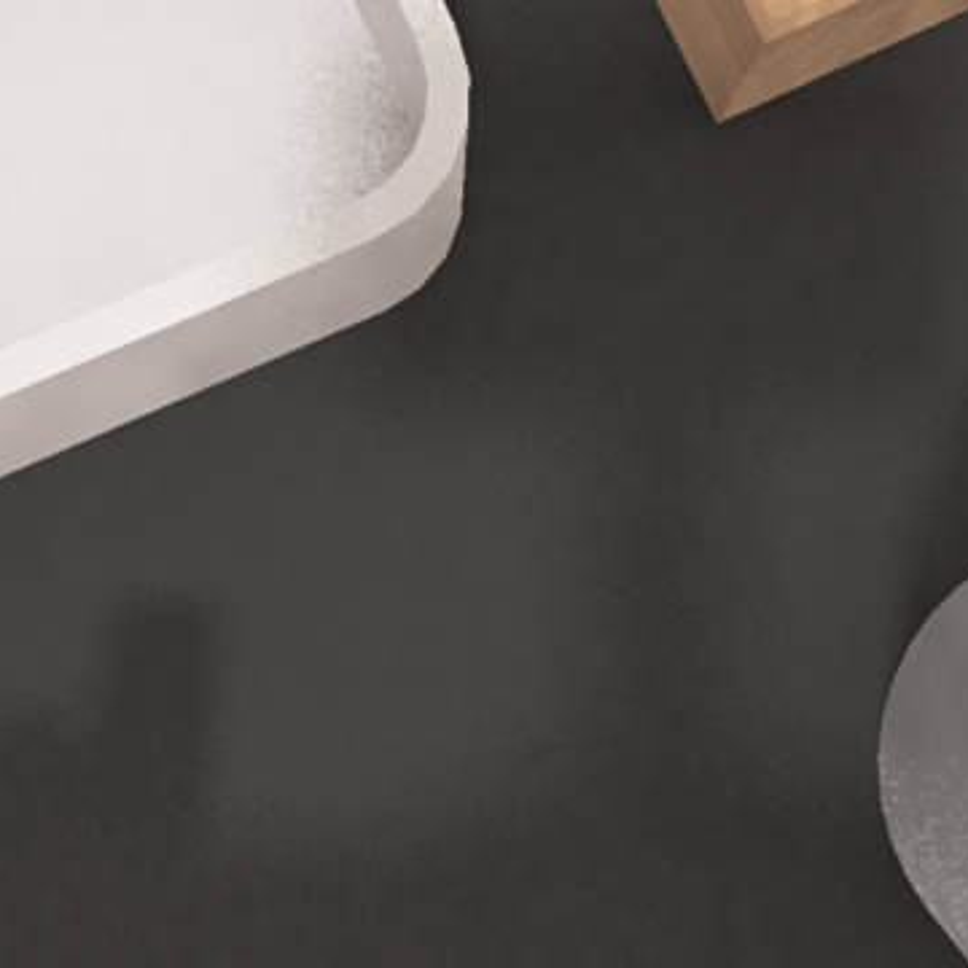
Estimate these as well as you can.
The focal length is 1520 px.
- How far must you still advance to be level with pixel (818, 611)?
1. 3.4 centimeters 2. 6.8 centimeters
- 2
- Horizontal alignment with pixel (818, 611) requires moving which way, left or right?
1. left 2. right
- 2
